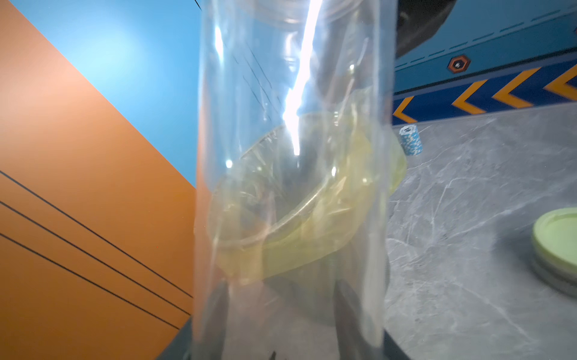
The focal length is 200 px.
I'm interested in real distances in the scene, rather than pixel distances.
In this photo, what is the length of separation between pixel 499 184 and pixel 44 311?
895 millimetres

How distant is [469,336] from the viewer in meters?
0.271

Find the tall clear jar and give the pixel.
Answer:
(291, 186)

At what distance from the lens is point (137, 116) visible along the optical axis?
463 millimetres

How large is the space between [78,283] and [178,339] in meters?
0.548

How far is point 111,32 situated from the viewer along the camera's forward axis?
16.80 inches

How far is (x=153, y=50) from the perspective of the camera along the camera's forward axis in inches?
18.72

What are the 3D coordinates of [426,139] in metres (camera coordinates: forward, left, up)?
(0.554, -0.396, 0.096)

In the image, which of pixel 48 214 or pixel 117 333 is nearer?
pixel 48 214

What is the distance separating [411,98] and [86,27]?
0.856 meters

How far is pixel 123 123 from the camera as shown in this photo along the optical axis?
1.467ft

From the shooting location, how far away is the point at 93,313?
0.431 m

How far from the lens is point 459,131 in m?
0.513

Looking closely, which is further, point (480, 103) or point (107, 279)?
point (480, 103)

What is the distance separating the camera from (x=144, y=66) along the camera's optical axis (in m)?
0.466

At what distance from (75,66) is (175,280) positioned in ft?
1.627

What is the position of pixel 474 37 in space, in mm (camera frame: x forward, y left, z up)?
(483, -460, 313)

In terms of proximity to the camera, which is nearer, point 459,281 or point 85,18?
point 459,281
